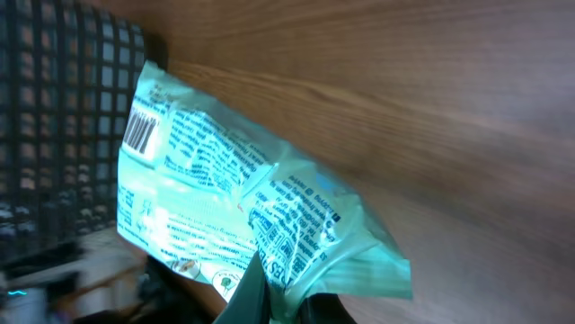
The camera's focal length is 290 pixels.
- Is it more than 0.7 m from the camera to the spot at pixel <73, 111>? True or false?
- false
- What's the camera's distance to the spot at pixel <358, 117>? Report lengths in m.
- 0.285 m
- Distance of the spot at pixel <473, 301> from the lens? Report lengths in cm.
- 23.1 cm
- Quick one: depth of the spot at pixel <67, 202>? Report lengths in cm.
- 42.4 cm
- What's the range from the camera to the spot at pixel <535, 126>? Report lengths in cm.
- 20.2 cm
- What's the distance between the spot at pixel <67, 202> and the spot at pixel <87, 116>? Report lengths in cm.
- 13.1 cm
